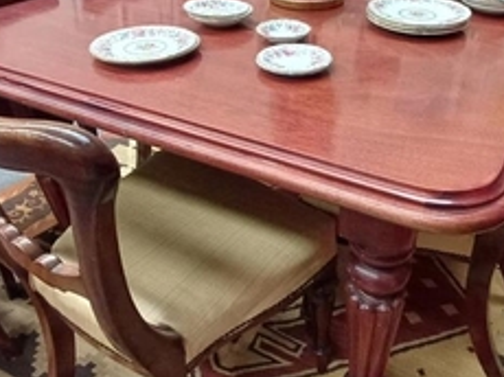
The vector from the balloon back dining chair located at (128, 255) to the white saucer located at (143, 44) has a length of 332 millimetres.
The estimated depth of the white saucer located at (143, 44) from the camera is 998 millimetres.
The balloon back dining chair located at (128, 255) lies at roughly 942 millimetres from the camera.
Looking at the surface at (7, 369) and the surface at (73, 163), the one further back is the surface at (7, 369).
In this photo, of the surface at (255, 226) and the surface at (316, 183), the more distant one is the surface at (255, 226).
